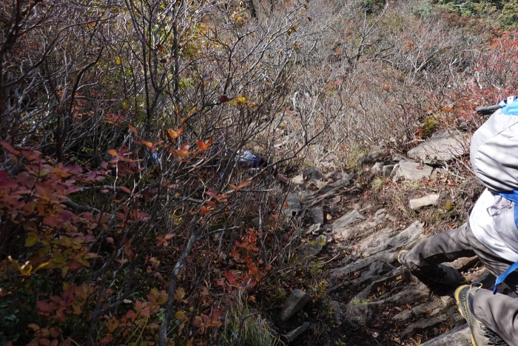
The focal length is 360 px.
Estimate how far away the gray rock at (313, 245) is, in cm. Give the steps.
Edges: (300, 253), (327, 241)
Actual span ~ 33.8 cm
Apparent span = sqrt((327 - 300)**2 + (253 - 241)**2) = 30 px
Depth = focal length * actual span / apparent span = 360 * 33.8 / 30 = 405.6 cm
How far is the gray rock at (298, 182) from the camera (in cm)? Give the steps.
Edges: (302, 173), (292, 189)
Actual span ~ 35.6 cm
Apparent span = sqrt((302 - 292)**2 + (189 - 173)**2) = 19 px
Depth = focal length * actual span / apparent span = 360 * 35.6 / 19 = 674.5 cm
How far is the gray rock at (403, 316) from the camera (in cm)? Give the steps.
Edges: (391, 319), (411, 310)
Actual span ~ 20.2 cm
Apparent span = sqrt((411 - 391)**2 + (319 - 310)**2) = 22 px
Depth = focal length * actual span / apparent span = 360 * 20.2 / 22 = 330.5 cm
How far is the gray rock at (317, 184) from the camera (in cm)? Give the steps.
Edges: (309, 179), (324, 186)
Actual span ~ 30.8 cm
Apparent span = sqrt((324 - 309)**2 + (186 - 179)**2) = 17 px
Depth = focal length * actual span / apparent span = 360 * 30.8 / 17 = 652.2 cm
